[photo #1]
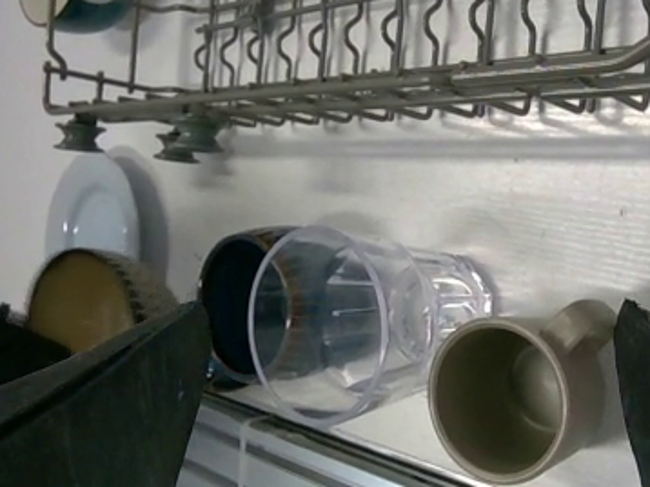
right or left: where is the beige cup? right
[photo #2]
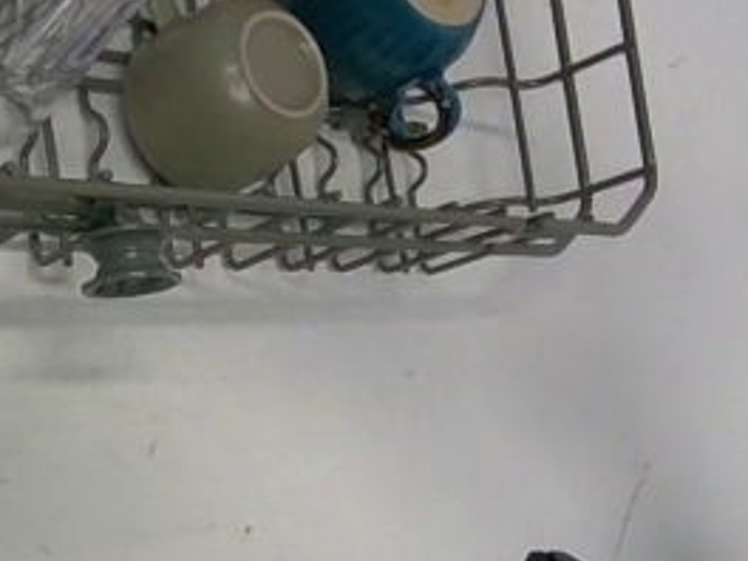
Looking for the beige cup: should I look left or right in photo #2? left
